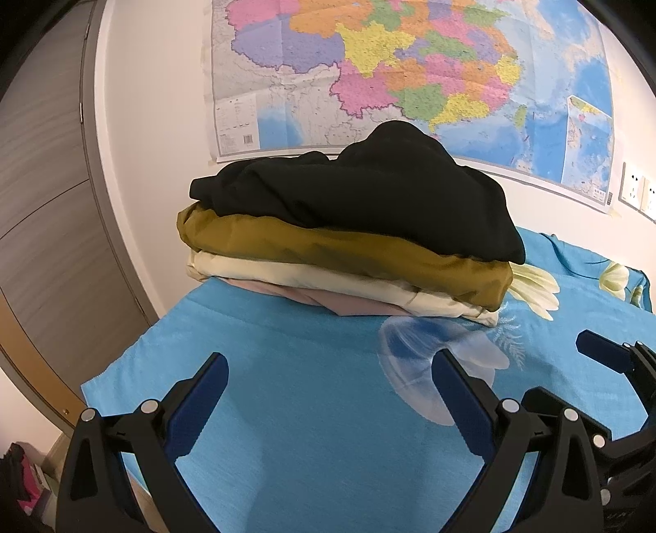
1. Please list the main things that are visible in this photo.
Folded fabrics, bed, map, door, outlets, grippers
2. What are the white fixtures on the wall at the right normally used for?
Supplying electrical power
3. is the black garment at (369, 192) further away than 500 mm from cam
no
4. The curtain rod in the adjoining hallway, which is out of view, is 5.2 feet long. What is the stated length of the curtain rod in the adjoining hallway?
5.2 feet
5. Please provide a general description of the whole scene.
A stack of folded fabrics rests on a bed covered with a blue floral sheet, with a colorful map on the white wall behind it. A grey door stands to the left, and dark gripper parts extend into the foreground.
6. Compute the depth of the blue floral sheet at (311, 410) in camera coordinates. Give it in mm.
199 mm
